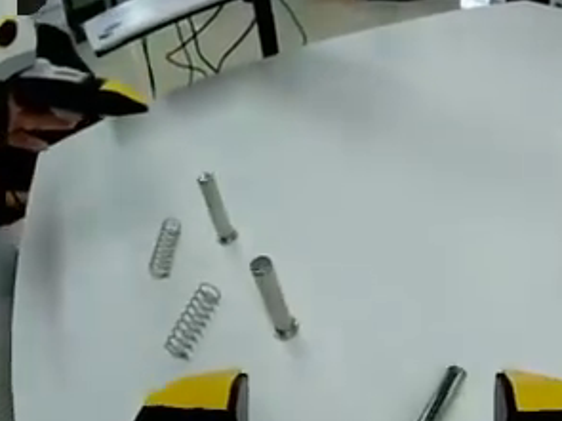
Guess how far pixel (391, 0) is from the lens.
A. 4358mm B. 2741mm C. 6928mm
A
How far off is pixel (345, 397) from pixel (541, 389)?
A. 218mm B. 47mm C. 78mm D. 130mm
D
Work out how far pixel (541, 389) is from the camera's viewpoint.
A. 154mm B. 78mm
B
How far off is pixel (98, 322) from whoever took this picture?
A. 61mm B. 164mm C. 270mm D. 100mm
C
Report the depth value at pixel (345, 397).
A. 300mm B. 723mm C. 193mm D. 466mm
C
